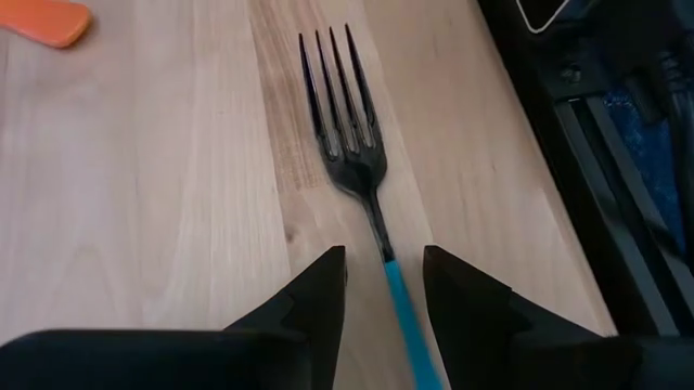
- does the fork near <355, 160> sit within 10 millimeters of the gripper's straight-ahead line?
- No
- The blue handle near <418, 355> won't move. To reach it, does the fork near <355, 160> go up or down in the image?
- Down
